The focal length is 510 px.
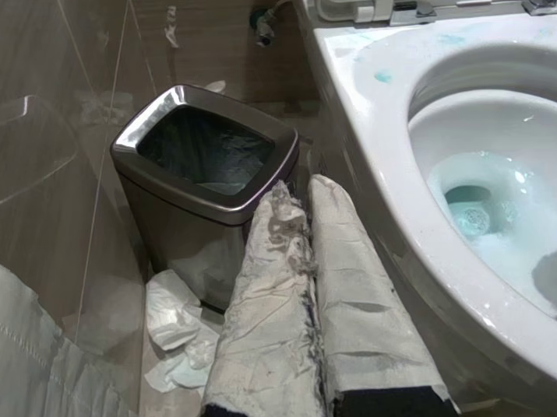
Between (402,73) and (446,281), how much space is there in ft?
0.88

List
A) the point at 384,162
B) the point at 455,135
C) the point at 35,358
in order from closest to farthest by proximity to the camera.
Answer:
the point at 35,358, the point at 384,162, the point at 455,135

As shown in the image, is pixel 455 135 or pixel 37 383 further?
pixel 455 135

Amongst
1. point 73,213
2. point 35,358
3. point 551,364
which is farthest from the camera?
point 73,213

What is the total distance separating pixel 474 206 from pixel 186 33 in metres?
0.67

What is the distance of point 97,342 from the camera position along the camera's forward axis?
0.63m

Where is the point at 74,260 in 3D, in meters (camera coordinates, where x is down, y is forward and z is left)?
(0.060, 0.580, 0.238)

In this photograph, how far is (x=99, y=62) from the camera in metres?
0.74

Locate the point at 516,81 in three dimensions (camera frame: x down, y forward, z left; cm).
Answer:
(-16.1, 66.2, -30.0)

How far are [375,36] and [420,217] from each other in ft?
0.88

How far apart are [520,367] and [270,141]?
436 millimetres

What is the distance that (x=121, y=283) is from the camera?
75.7cm

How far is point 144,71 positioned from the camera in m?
1.06

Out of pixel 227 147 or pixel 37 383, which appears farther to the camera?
pixel 227 147

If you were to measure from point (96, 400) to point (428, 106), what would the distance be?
513 mm

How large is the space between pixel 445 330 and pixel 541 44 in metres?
0.37

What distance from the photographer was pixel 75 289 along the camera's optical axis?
0.57 meters

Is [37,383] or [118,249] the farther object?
[118,249]

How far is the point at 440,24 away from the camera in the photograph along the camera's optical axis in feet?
2.10

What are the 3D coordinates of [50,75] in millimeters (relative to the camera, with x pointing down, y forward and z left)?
(-147, 551, 252)

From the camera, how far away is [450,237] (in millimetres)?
458

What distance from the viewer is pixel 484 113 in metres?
0.69

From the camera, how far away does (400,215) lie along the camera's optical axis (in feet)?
1.54
